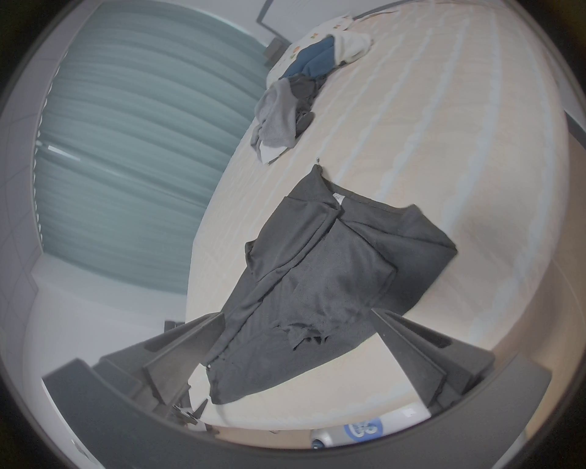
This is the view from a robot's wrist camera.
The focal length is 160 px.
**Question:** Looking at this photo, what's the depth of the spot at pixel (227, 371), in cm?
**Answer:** 28.2 cm.

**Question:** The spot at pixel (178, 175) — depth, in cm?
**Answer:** 130.9 cm.

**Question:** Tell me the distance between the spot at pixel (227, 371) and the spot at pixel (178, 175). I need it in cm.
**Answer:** 168.3 cm.

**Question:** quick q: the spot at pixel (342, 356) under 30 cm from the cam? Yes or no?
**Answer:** Yes.

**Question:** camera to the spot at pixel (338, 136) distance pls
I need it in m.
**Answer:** 0.245 m.

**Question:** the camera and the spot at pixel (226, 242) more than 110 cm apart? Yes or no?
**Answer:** No.

